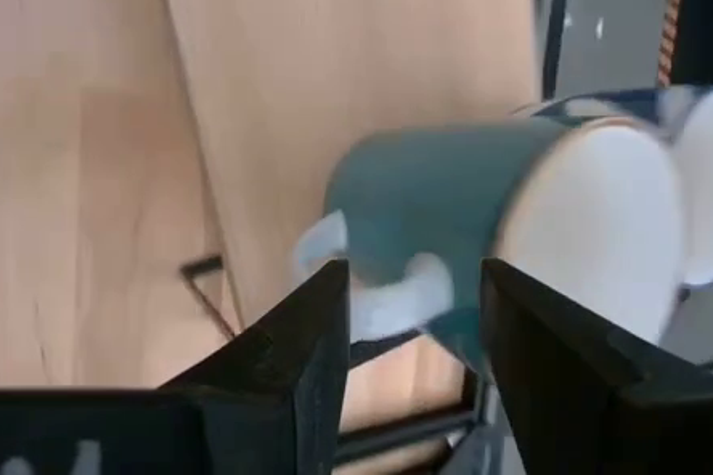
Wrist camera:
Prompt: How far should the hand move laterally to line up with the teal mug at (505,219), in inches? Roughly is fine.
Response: right by 1 inch

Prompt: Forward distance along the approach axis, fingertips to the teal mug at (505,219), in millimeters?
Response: 47 millimeters

